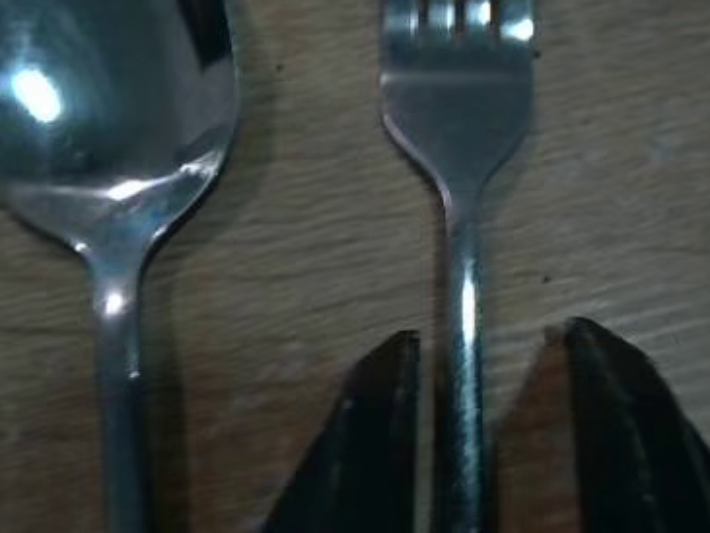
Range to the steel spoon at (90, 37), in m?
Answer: 0.107 m.
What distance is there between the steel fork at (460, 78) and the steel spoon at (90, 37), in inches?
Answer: 1.9 in.
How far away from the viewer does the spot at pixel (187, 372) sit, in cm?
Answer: 11.0 cm.
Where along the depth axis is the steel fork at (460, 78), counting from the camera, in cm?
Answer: 11.1 cm.
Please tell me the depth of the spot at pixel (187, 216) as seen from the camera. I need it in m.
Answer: 0.110 m.
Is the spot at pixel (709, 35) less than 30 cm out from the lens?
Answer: Yes.
